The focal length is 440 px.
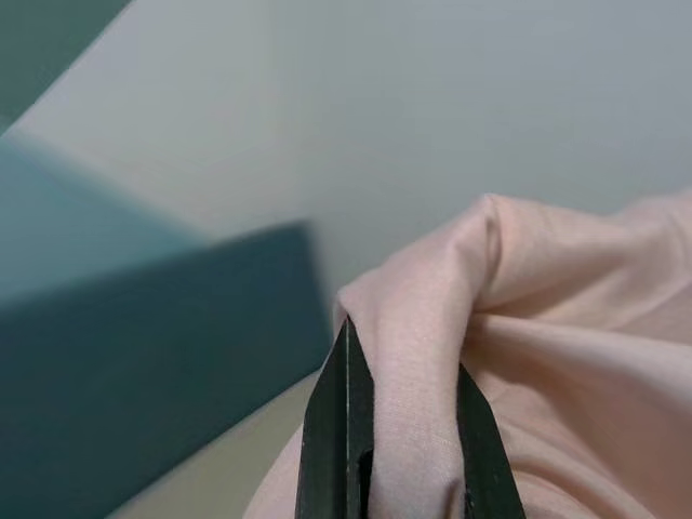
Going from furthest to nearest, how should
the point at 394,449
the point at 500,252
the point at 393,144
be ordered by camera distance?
the point at 393,144
the point at 500,252
the point at 394,449

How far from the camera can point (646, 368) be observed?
8.6 centimetres

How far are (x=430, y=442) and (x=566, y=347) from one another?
0.044 metres

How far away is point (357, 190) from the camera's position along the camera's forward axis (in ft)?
2.831

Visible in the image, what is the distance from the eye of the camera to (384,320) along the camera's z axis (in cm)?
7.9

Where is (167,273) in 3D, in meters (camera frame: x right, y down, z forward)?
(-0.359, 0.040, 0.879)

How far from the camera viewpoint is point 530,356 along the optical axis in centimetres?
9.8

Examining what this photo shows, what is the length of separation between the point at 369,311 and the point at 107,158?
36.79 inches

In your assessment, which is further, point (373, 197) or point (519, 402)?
point (373, 197)

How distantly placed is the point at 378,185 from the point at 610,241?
738 millimetres

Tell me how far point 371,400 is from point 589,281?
0.240 ft

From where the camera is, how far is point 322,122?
862 millimetres

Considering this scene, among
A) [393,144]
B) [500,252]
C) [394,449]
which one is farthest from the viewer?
[393,144]

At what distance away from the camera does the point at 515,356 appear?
100 mm

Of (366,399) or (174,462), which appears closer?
(366,399)

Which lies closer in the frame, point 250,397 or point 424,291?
point 424,291

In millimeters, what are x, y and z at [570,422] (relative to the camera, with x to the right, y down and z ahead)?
(50, 38, 98)

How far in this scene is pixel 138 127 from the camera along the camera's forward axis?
86.1 cm

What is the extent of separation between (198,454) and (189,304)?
0.316 meters

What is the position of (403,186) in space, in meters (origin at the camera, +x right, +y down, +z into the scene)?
(0.108, -0.124, 0.815)

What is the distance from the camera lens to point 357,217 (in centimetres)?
87.8

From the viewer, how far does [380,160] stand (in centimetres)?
82.6
